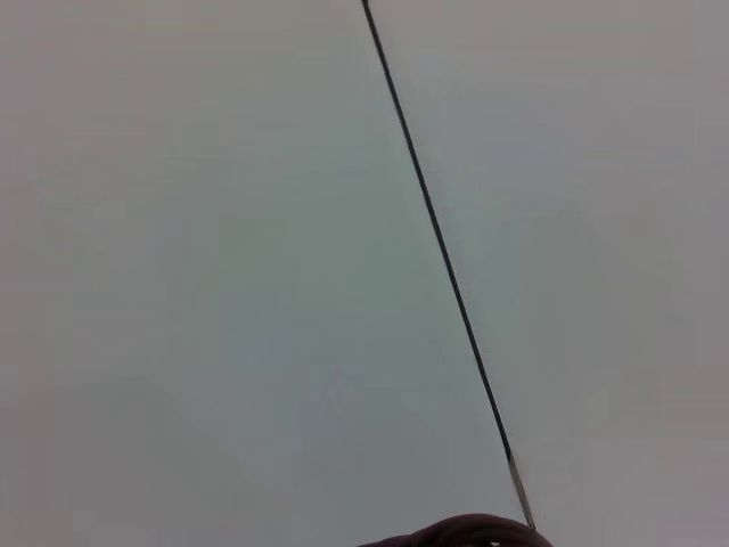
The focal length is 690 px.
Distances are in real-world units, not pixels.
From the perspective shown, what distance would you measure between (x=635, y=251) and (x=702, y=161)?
6.3cm

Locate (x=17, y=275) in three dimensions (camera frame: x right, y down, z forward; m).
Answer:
(-0.231, 0.000, 0.454)

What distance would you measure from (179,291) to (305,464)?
139mm

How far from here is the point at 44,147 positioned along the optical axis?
0.441 metres

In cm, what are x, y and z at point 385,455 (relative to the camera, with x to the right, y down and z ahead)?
(0.8, 11.7, 44.7)

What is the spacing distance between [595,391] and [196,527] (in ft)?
0.899

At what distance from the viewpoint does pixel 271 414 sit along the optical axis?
450 millimetres

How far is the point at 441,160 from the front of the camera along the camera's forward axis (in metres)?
0.423

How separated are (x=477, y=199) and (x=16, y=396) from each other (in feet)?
1.081

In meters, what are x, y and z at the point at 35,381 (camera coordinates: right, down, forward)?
(-0.223, 0.070, 0.461)

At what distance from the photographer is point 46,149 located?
1.448 ft

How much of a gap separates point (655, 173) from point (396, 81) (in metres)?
0.163

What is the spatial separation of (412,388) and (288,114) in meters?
0.189

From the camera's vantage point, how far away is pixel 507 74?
41.1 cm

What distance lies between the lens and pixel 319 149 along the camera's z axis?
428mm

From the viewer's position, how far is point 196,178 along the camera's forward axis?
437 millimetres

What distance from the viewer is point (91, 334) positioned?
1.491 feet

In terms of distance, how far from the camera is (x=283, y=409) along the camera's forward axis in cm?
44.9
